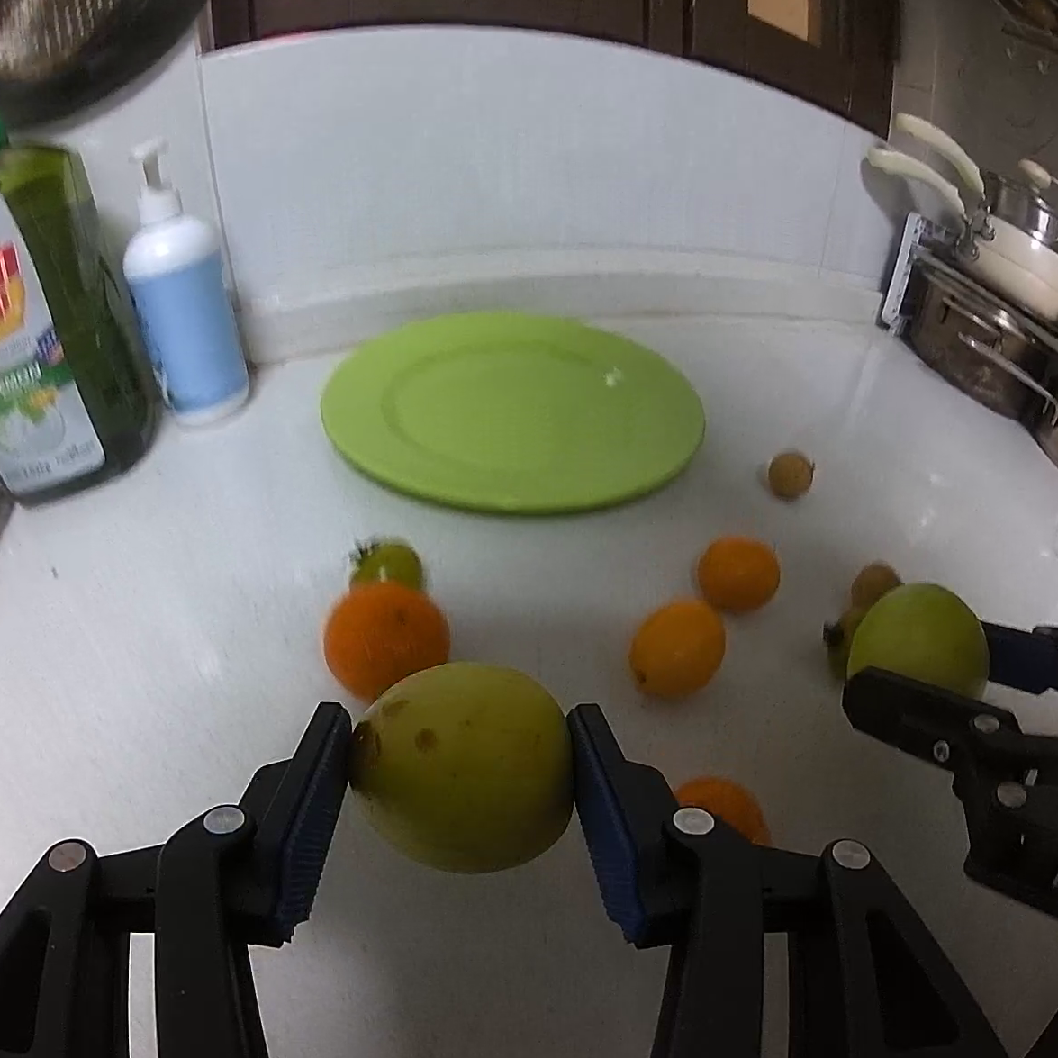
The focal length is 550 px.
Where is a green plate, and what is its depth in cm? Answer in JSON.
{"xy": [491, 412], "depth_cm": 31.0}
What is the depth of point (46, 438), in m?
0.248
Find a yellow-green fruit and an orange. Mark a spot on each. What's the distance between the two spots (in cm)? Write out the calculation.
Yellow-green fruit: at (461, 766), depth ~ 9.7 cm
Orange: at (385, 632), depth ~ 17.2 cm
Offset in the image plane ~ 2.9 cm
Depth offset = 17.2 - 9.7 = 7.5 cm
Distance = sqrt(offset in the image plane**2 + depth offset**2) = sqrt(2.9**2 + 7.5**2) = 8.0 cm
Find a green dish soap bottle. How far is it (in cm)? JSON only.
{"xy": [21, 299], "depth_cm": 19.1}
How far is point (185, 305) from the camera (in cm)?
26.1
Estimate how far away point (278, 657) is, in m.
0.207
